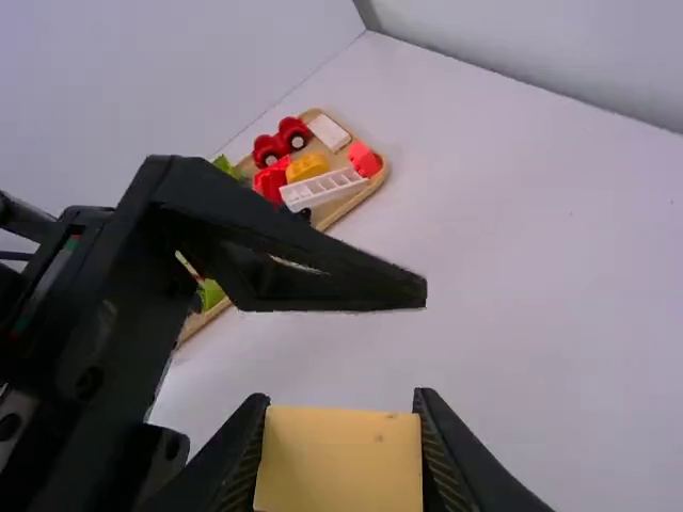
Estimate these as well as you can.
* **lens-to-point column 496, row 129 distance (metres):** 0.454
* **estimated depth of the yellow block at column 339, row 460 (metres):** 0.082
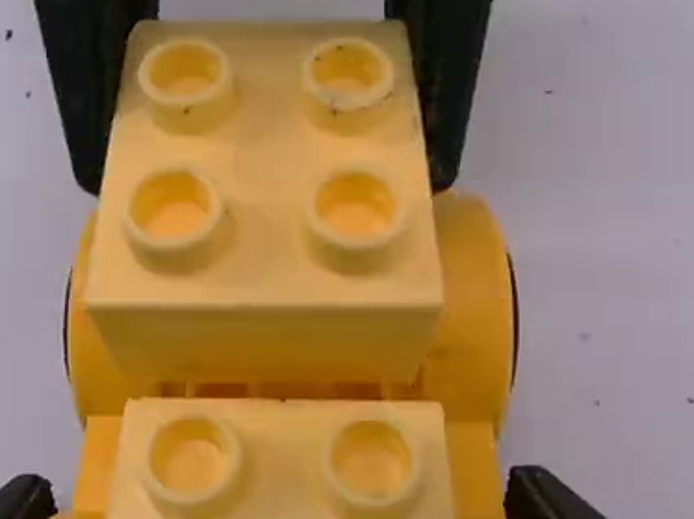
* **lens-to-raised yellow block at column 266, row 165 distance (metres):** 0.069
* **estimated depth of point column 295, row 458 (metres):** 0.066
